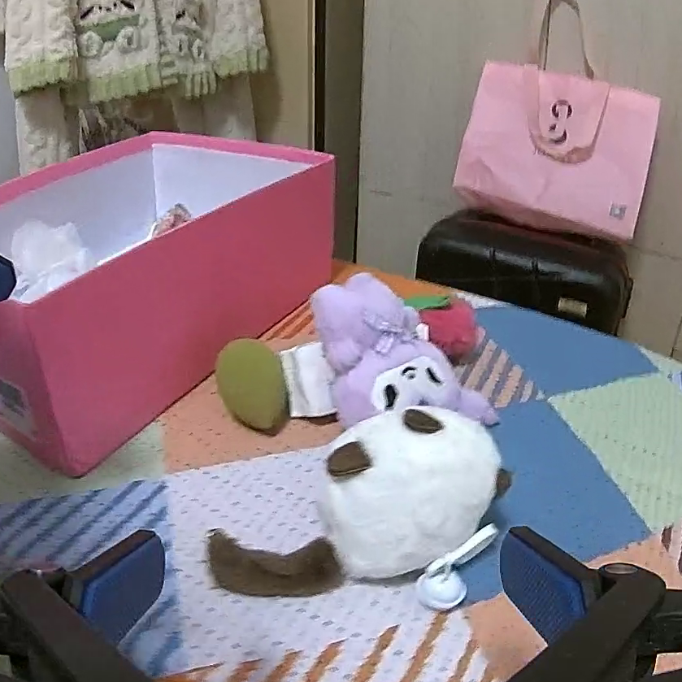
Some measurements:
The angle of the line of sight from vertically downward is 59°.
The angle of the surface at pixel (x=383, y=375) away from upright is 50°.
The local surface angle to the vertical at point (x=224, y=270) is 1°.
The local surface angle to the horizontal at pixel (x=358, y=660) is 0°.
